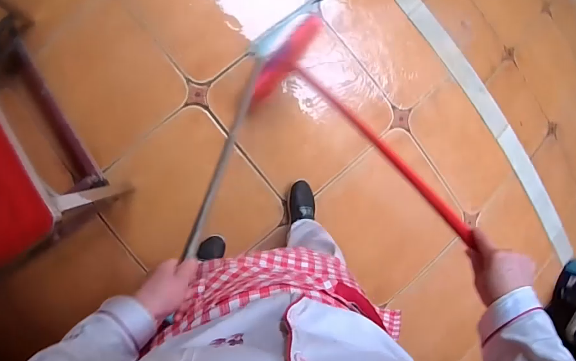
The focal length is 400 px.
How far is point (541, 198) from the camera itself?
4.639ft

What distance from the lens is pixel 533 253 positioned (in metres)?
1.419

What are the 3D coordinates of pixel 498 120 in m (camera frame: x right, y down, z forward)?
(0.821, -0.205, 1.375)

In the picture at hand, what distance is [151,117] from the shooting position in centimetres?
126.7

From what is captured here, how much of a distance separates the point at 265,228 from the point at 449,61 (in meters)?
0.893

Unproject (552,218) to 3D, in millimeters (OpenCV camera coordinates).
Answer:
(1147, 198, 1438)

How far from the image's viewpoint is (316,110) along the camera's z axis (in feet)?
4.365

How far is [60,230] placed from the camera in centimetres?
108.6

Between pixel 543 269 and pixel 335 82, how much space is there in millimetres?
1214

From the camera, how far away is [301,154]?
4.416 feet

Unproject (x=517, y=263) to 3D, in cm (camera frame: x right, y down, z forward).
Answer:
(28.9, 11.0, 43.3)

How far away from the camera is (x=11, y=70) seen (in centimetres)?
106.7

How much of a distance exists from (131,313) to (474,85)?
4.557 ft

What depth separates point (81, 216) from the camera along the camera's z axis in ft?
3.762

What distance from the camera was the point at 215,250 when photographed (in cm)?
124.0
